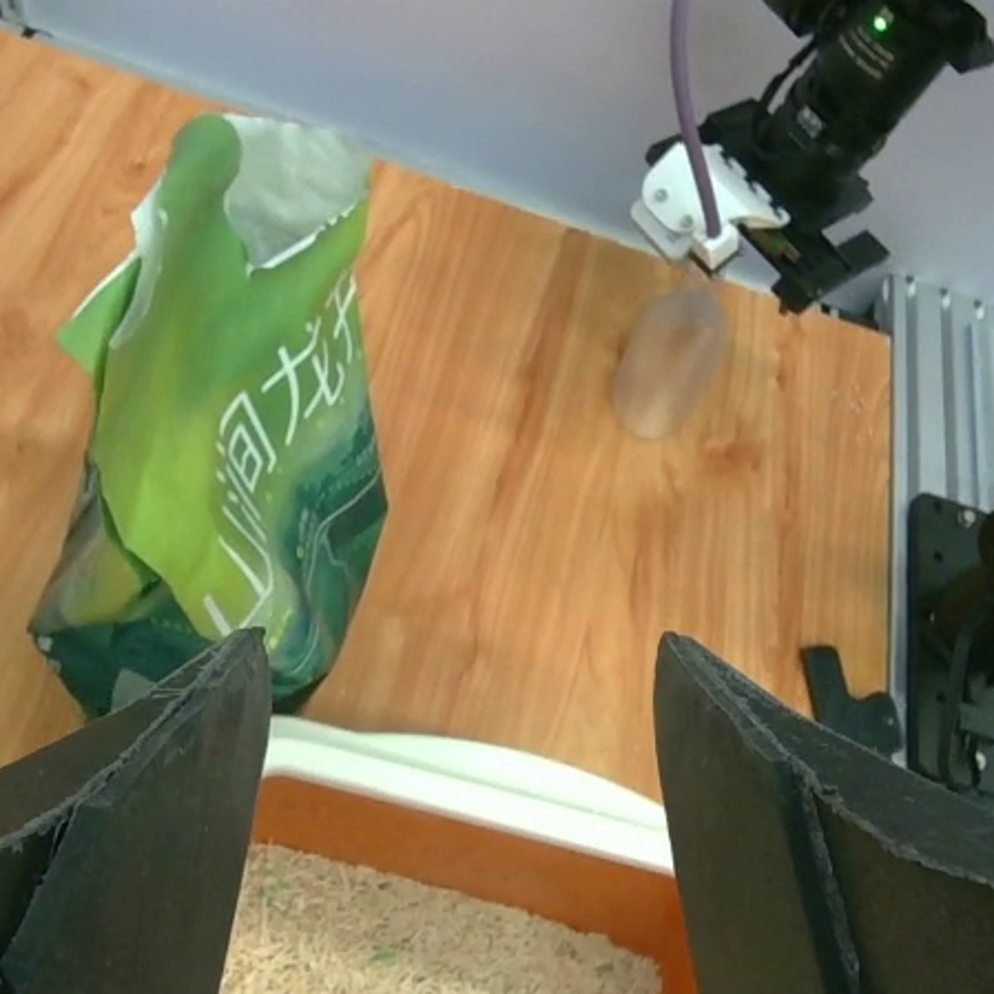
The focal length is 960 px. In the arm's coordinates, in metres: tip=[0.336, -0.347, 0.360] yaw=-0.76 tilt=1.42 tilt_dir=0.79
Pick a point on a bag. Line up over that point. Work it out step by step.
Bag: at (233, 497)
Spot straight below the gripper: (345, 942)
Error right in the image ≈ -0.056 m
Error up in the image ≈ 0.117 m
Image right, in the arm's axes = (cos(yaw), sin(yaw)) = (cos(-0.76), sin(-0.76)) = (0.725, -0.689)
Image up, in the arm's axes = (-sin(yaw), cos(yaw)) = (0.689, 0.725)
Move = error right · image right + error up · image up = -0.056 · (0.725, -0.689) + 0.117 · (0.689, 0.725) = (0.040, 0.123) m
Target = tip + move = (0.336, -0.347) + (0.040, 0.123) = (0.376, -0.224) m
Distance to move = √(0.040² + 0.123²) = 0.129 m
Already lined up (within 0.02 m)? 0.129 ≥ 0.02, so no
